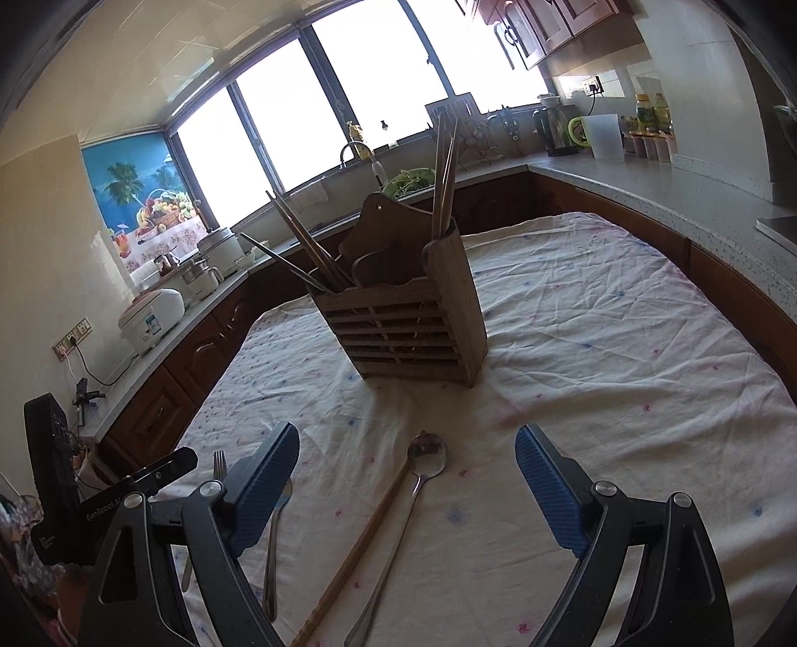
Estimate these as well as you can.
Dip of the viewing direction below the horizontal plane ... 28 degrees
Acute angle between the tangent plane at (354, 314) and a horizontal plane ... 89 degrees
